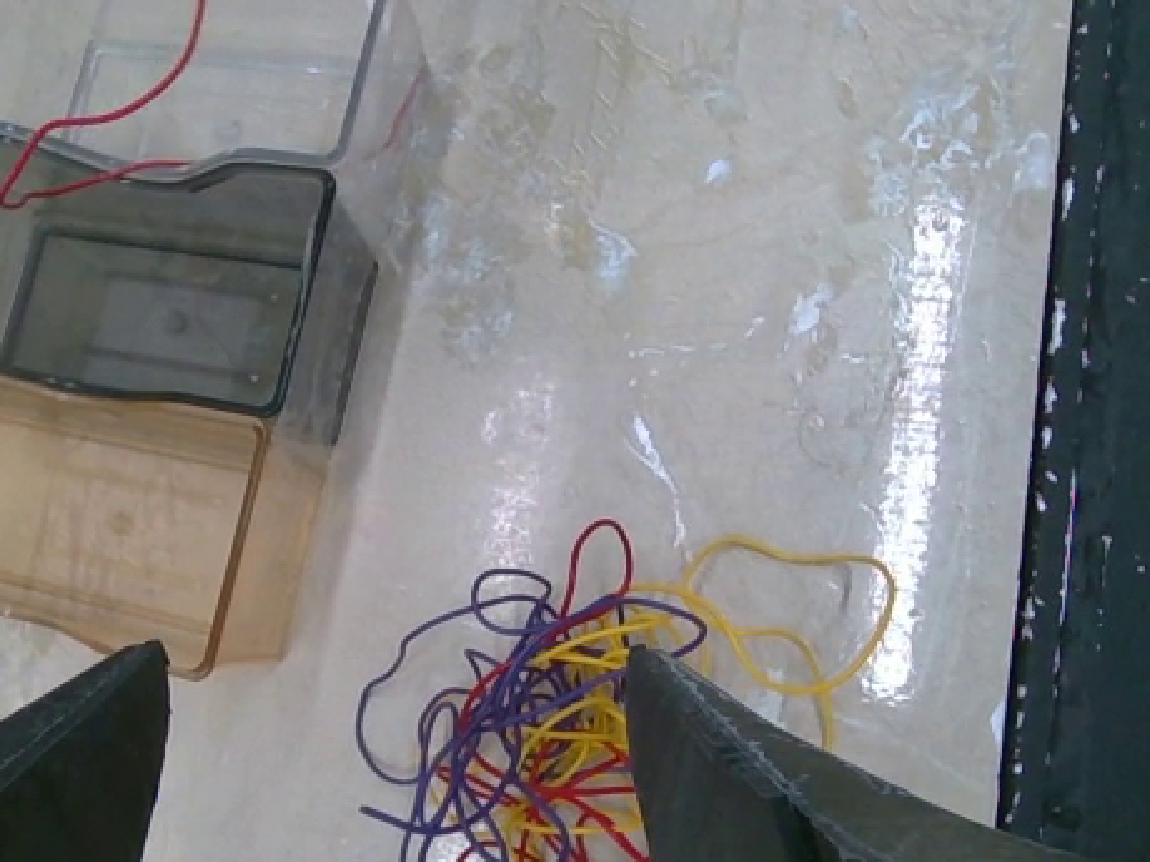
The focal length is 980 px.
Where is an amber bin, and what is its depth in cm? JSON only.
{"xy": [116, 524], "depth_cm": 37.1}
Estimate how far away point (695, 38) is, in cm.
35.0
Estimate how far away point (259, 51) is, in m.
0.39
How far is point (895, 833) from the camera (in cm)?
7.9
